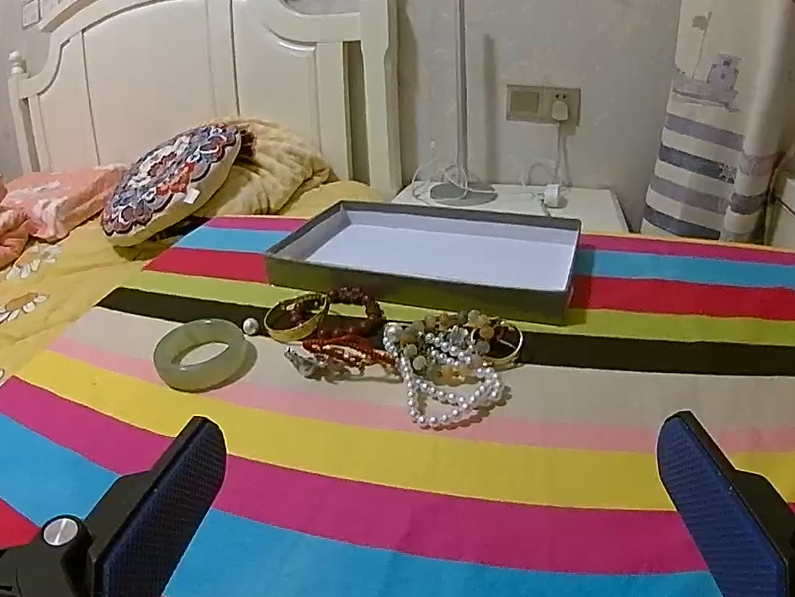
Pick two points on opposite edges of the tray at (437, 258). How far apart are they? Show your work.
Real size: about 30.8 cm
Opposite edges: (277, 243), (572, 272)
Size in the image = sqrt((572 - 277)^2 + (272 - 243)^2) = 296 px
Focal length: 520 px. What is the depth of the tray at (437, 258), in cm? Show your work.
Distance from the camera = focal length * real size / size in the image = 520 * 30.8 / 296 = 54.1 cm
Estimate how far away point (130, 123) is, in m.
1.385
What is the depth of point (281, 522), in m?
0.253
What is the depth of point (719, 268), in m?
0.512
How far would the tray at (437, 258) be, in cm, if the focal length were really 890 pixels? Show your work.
Distance from the camera = focal length * real size / size in the image = 890 * 30.8 / 296 = 92.6 cm
